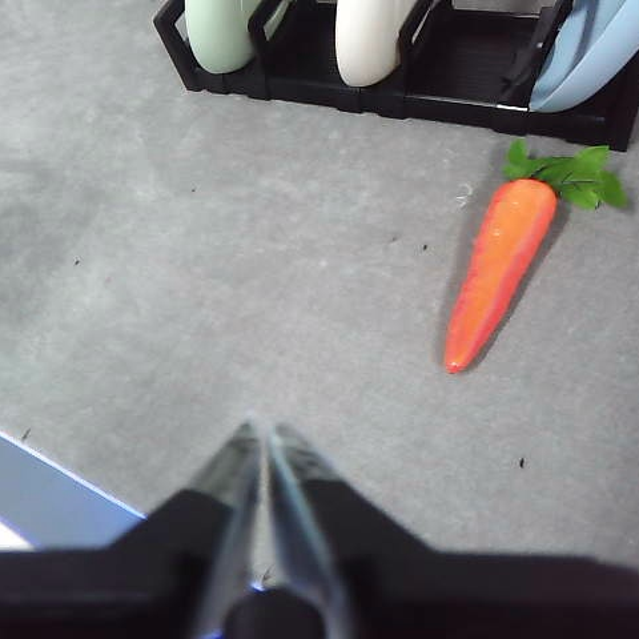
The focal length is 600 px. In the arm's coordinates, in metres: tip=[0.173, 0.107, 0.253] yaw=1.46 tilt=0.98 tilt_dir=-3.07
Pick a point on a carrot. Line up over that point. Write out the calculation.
Carrot: at (502, 266)
Where the gripper would land: (374, 603)
Gap right in the picture ≈ 0.102 m
Gap up in the picture ≈ 0.185 m
Picture right, in the arm's axes = (cos(yaw), sin(yaw)) = (cos(1.46), sin(1.46)) = (0.111, 0.994)
Picture up, in the arm's axes = (-sin(yaw), cos(yaw)) = (-0.994, 0.111)
Move = gap right · picture right + gap up · picture up = 0.102 · (0.111, 0.994) + 0.185 · (-0.994, 0.111) = (-0.173, 0.122) m
New position = tip + move = (0.173, 0.107) + (-0.173, 0.122) = (0.000, 0.229) m
Distance to move = √((-0.173)² + 0.122²) = 0.212 m
Lined up before the move (within 0.02 m)? 0.212 ≥ 0.02, so no
